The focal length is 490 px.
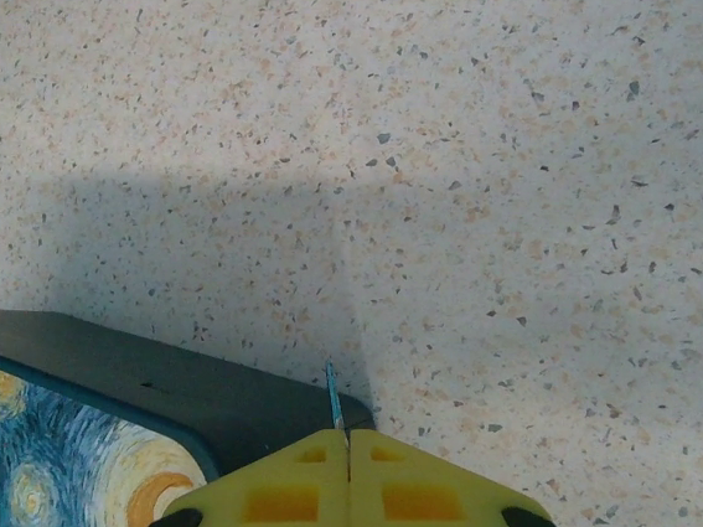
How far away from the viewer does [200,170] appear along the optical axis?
19.1cm

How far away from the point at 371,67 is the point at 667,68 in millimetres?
87

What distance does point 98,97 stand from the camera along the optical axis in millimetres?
221

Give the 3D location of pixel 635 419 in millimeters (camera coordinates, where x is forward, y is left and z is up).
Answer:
(123, -72, -40)

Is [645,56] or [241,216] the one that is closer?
[645,56]

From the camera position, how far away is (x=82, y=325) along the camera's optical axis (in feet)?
0.63

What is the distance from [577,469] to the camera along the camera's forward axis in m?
0.13

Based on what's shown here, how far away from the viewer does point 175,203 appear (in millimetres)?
194

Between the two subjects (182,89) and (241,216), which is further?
(182,89)

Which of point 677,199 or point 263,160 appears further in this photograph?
point 263,160

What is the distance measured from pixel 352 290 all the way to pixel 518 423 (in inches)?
2.49

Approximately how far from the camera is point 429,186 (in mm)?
153

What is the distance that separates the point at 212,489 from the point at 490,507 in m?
0.04

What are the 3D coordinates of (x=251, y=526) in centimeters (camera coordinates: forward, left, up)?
(5.9, 1.3, -3.3)

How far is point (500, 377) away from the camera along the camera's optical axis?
13.7 centimetres

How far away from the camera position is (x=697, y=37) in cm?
13.0

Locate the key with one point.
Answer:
(335, 397)

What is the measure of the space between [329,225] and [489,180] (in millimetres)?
54
